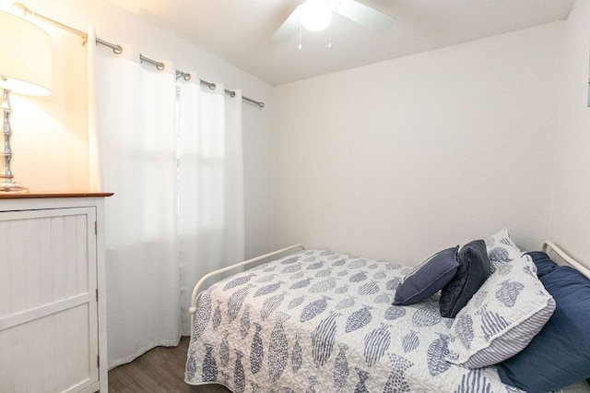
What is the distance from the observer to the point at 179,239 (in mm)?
2141

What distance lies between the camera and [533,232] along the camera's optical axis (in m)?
1.90

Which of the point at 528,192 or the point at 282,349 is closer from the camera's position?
the point at 282,349

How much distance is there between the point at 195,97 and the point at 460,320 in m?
2.30

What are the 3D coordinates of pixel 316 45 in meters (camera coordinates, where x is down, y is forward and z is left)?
(-1.26, 2.17, -0.18)

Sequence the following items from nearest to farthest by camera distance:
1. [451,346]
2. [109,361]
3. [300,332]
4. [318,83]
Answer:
[451,346] → [300,332] → [109,361] → [318,83]

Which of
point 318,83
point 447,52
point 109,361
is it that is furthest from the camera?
point 318,83

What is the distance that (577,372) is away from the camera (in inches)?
32.3

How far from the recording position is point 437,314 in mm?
1399

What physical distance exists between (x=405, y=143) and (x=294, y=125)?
1226mm

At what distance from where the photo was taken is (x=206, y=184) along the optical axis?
229 centimetres

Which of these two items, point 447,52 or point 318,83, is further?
point 318,83

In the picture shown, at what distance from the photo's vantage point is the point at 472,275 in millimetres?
1318

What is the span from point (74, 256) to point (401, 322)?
64.4 inches

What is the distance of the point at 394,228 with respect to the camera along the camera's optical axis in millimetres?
2400

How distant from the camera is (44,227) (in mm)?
1145

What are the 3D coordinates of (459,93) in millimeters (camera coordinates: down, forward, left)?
(-828, 2094, -1326)

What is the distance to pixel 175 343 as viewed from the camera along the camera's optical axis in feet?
6.71

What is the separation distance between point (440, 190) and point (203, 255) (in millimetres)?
2114

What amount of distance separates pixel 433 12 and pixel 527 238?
1729mm

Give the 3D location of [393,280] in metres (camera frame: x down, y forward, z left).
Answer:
(0.62, 1.89, -0.72)

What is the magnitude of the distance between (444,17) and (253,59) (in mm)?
1567
